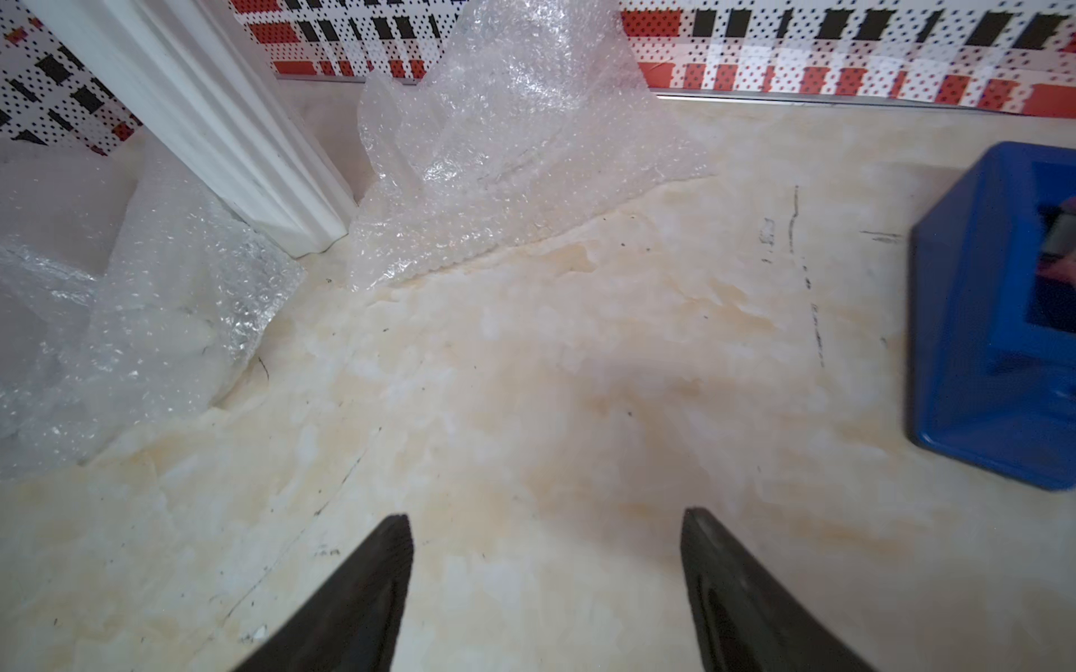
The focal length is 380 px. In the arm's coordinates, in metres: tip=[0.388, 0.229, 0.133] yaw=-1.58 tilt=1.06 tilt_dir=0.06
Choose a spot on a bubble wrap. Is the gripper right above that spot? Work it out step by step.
Bubble wrap: pixel (192, 290)
Going straight down, the gripper lands at: (573, 574)
Gap right in the image ≈ -0.250 m
Gap up in the image ≈ 0.152 m
Image right, in the arm's axes = (cos(yaw), sin(yaw)) = (cos(-1.58), sin(-1.58)) = (-0.009, -1.000)
Image up, in the arm's axes = (-sin(yaw), cos(yaw)) = (1.000, -0.009)
Move = gap right × image right + gap up × image up = -0.250 × (-0.009, -1.000) + 0.152 × (1.000, -0.009) = (0.154, 0.249) m
New position = tip + move = (0.388, 0.229) + (0.154, 0.249) = (0.542, 0.478) m
Length of the move = √(0.154² + 0.249²) = 0.293 m
Lined up (within 0.02 m)? 0.293 ≥ 0.02, so no
